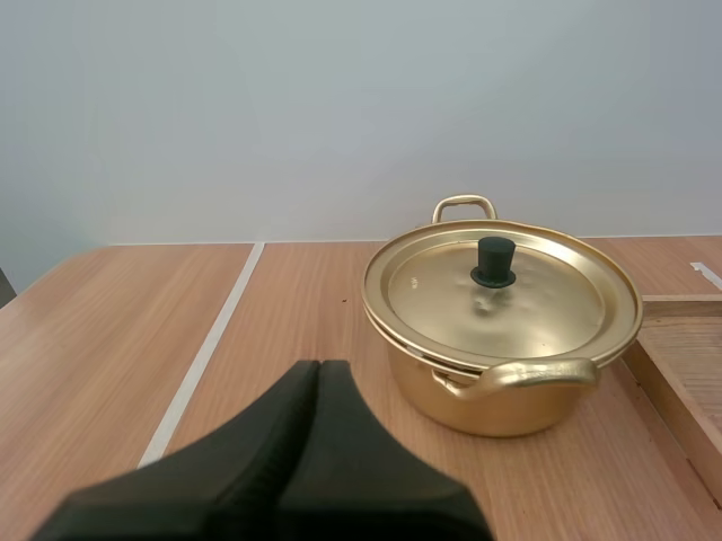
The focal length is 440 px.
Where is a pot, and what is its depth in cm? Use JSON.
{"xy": [502, 316], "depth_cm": 24.8}
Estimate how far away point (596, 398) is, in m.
0.288
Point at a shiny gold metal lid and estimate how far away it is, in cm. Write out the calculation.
Position in the image: (570, 304)
Endpoints: (384, 247), (621, 352)
Size in pixels = √((621 - 384)² + (352 - 247)²) = 259 px
Real size ≈ 16.2 cm
Depth = focal length × real size / size in pixels = 440 × 16.2 / 259 = 27.5 cm
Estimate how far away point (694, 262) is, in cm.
43.0
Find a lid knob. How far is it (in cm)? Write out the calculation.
Position in the image: (494, 275)
Endpoints: (492, 237), (492, 287)
Size in pixels = 287 - 237 = 50 px
Real size ≈ 3.1 cm
Depth = focal length × real size / size in pixels = 440 × 3.1 / 50 = 27.3 cm
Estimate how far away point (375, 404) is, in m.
0.290
